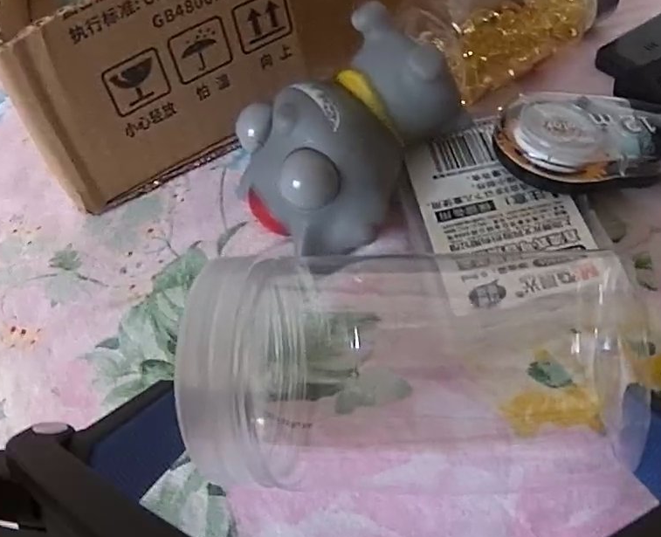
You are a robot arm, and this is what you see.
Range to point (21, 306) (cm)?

20.7cm, roughly.

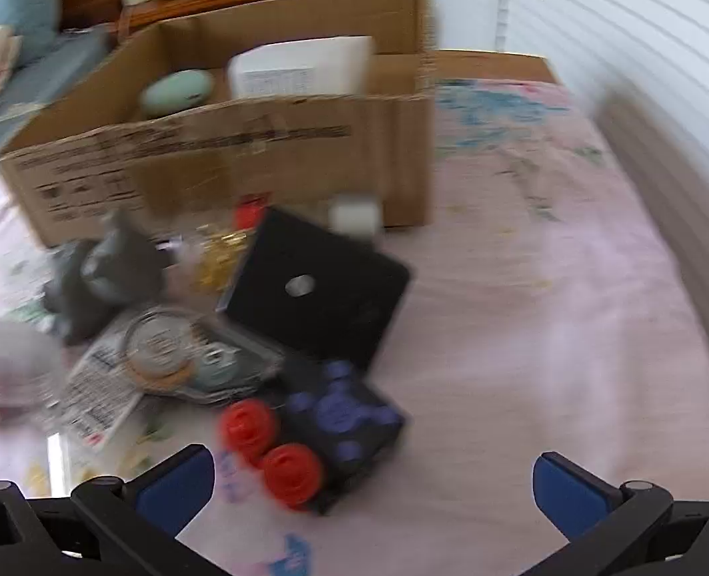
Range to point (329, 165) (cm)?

22.7cm, roughly.

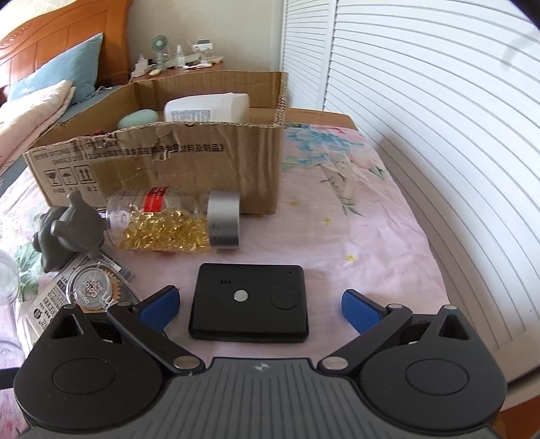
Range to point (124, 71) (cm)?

94.6cm, roughly.

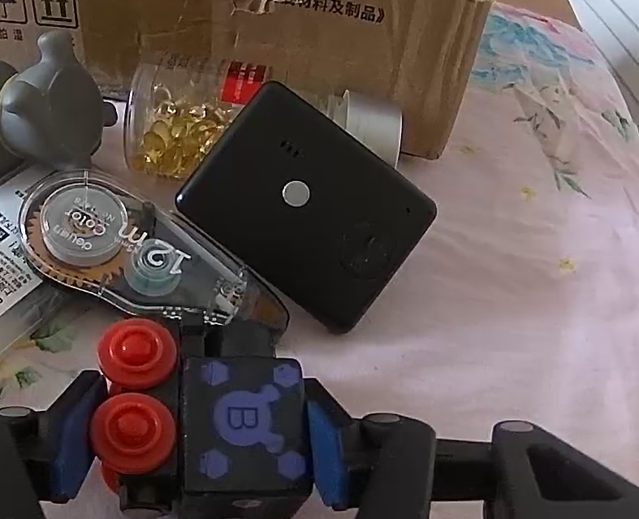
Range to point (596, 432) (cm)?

17.9cm, roughly.

